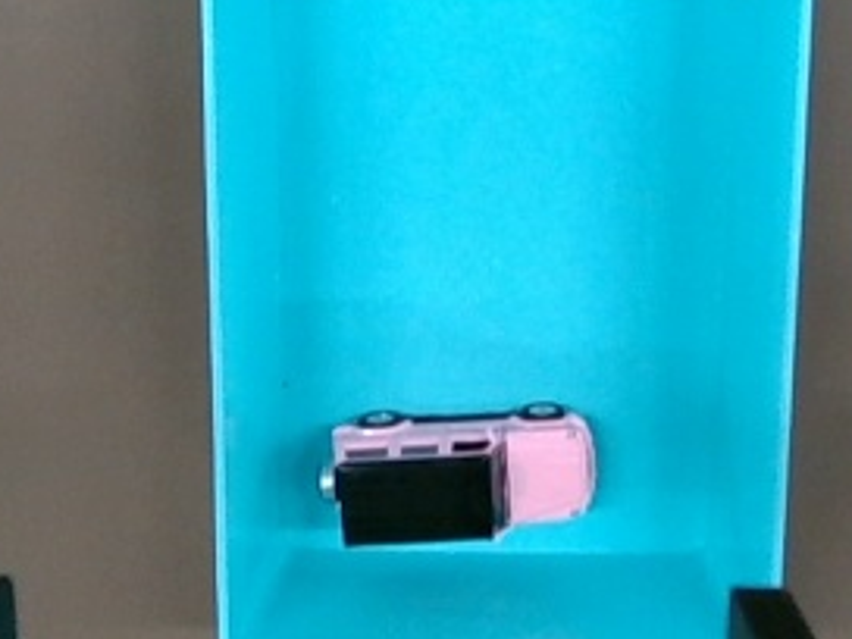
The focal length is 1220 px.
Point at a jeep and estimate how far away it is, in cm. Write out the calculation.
Position in the image: (462, 477)
Endpoints: (320, 481), (592, 466)
Apparent size = √((592 - 320)² + (481 - 466)²) = 272 px
Actual size ≈ 13.0 cm
Depth = focal length × actual size / apparent size = 1220 × 13.0 / 272 = 58.3 cm
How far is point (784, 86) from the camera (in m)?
0.500
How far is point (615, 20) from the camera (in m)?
0.580
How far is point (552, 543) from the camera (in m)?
0.618
